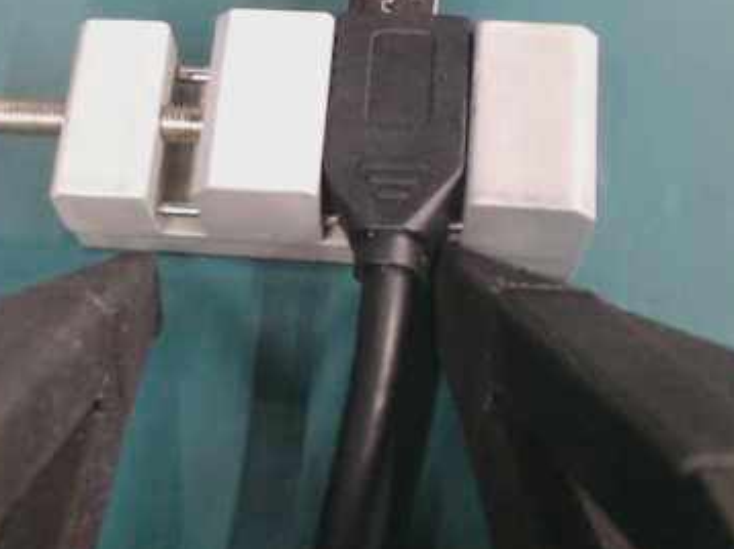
1. Tell me the distance from the viewpoint to point 115,175. Give it in centimeters.
That's 14.3 cm.
2. Of point 152,121 and point 634,482, which lies nearer to the camera?
Point 634,482 is nearer.
3. What is the direct line distance between the female connector at pixel 327,148 and point 544,234 in centimeters?
Around 3.4 cm.
4. Point 634,482 from point 345,185, distance in centimeters?
About 5.5 cm, straight-line.
5. What's the distance to the female connector at pixel 327,148 from the camera position in centimeters?
13.9 cm or so.
